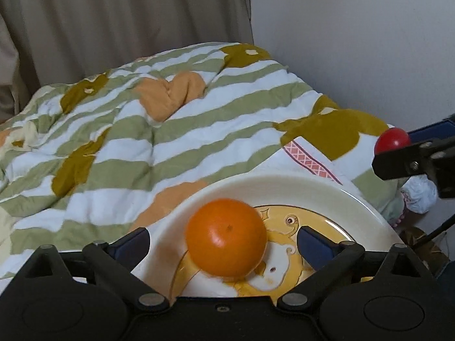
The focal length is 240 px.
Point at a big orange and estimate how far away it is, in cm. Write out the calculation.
Location: (226, 234)
Endpoints: (185, 230), (266, 245)
Span in the image = sqrt((266 - 185)**2 + (245 - 230)**2) = 82 px
True span ~ 5.7 cm
Distance from the camera = focal length * true span / span in the image = 240 * 5.7 / 82 = 16.7 cm
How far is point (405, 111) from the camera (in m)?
0.536
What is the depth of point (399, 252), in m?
0.080
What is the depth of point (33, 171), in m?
0.538
